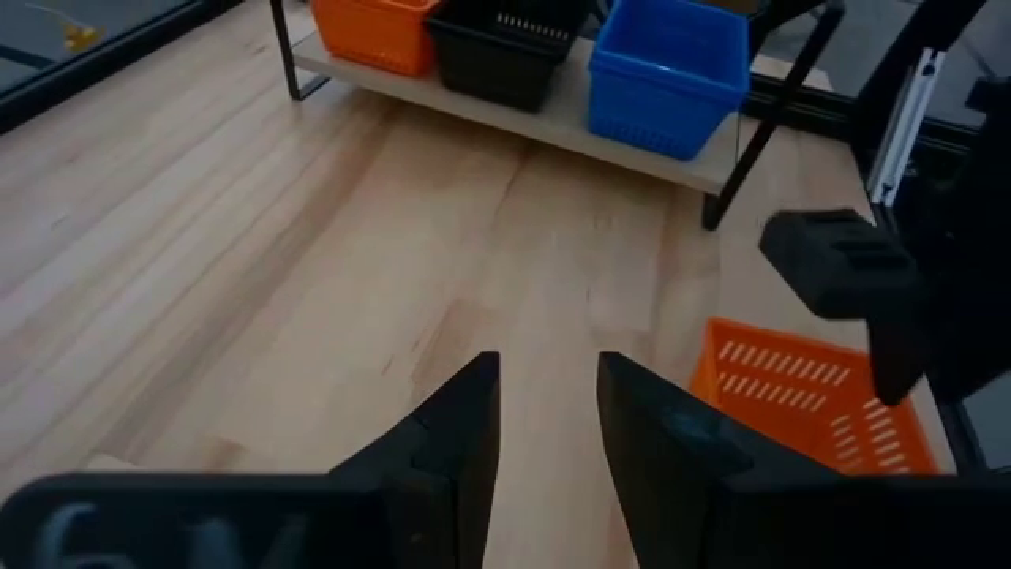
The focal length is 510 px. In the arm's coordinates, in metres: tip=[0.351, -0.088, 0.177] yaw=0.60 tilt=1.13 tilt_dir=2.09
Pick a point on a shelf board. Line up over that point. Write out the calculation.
Shelf board: pixel (556, 127)
Where the gripper would land: below the picture
Error right in the picture ≈ 0.050 m
Error up in the picture ≈ 0.338 m
Picture right, in the arm's axes = (cos(yaw), sin(yaw)) = (cos(0.60), sin(0.60)) = (0.825, 0.565)
Picture up, in the arm's axes = (-sin(yaw), cos(yaw)) = (-0.565, 0.825)
Move = error right × picture right + error up × picture up = 0.050 × (0.825, 0.565) + 0.338 × (-0.565, 0.825) = (-0.150, 0.307) m
New position = tip + move = (0.351, -0.088) + (-0.150, 0.307) = (0.201, 0.219) m
Length of the move = √((-0.150)² + 0.307²) = 0.342 m
Lined up before the move (within 0.02 m)? 0.342 ≥ 0.02, so no
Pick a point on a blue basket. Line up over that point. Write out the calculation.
Blue basket: pixel (665, 76)
Where the gripper would land: below the picture
Error right in the picture ≈ 0.112 m
Error up in the picture ≈ 0.302 m
Picture right, in the arm's axes = (cos(yaw), sin(yaw)) = (cos(0.60), sin(0.60)) = (0.825, 0.565)
Picture up, in the arm's axes = (-sin(yaw), cos(yaw)) = (-0.565, 0.825)
Move = error right × picture right + error up × picture up = 0.112 × (0.825, 0.565) + 0.302 × (-0.565, 0.825) = (-0.078, 0.312) m
New position = tip + move = (0.351, -0.088) + (-0.078, 0.312) = (0.273, 0.224) m
Length of the move = √((-0.078)² + 0.312²) = 0.322 m
Lined up before the move (within 0.02 m)? 0.322 ≥ 0.02, so no
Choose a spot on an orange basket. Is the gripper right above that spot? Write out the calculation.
Orange basket: pixel (373, 33)
Where the gripper would land: below the picture
Error right in the picture ≈ -0.110 m
Error up in the picture ≈ 0.383 m
Picture right, in the arm's axes = (cos(yaw), sin(yaw)) = (cos(0.60), sin(0.60)) = (0.825, 0.565)
Picture up, in the arm's axes = (-sin(yaw), cos(yaw)) = (-0.565, 0.825)
Move = error right × picture right + error up × picture up = -0.110 × (0.825, 0.565) + 0.383 × (-0.565, 0.825) = (-0.307, 0.254) m
New position = tip + move = (0.351, -0.088) + (-0.307, 0.254) = (0.044, 0.166) m
Length of the move = √((-0.307)² + 0.254²) = 0.398 m
Lined up (within 0.02 m)? 0.398 ≥ 0.02, so no
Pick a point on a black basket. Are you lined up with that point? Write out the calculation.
Black basket: pixel (503, 40)
Where the gripper would land: below the picture
Error right in the picture ≈ -0.005 m
Error up in the picture ≈ 0.347 m
Picture right, in the arm's axes = (cos(yaw), sin(yaw)) = (cos(0.60), sin(0.60)) = (0.825, 0.565)
Picture up, in the arm's axes = (-sin(yaw), cos(yaw)) = (-0.565, 0.825)
Move = error right × picture right + error up × picture up = -0.005 × (0.825, 0.565) + 0.347 × (-0.565, 0.825) = (-0.200, 0.283) m
New position = tip + move = (0.351, -0.088) + (-0.200, 0.283) = (0.151, 0.195) m
Length of the move = √((-0.200)² + 0.283²) = 0.347 m
Lined up (within 0.02 m)? 0.347 ≥ 0.02, so no
